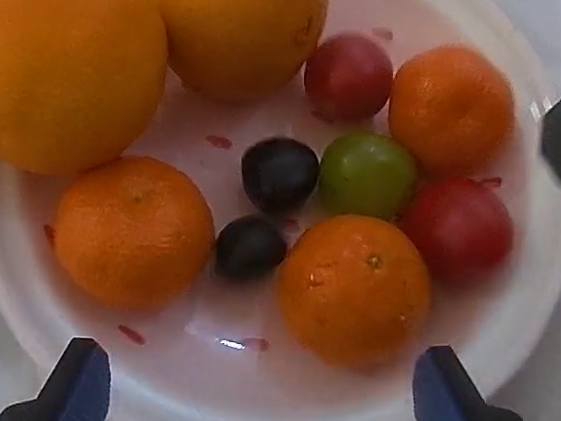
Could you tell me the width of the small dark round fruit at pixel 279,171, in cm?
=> 2.3 cm
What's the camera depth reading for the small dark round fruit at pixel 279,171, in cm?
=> 17.5 cm
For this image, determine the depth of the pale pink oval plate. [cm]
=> 16.0 cm
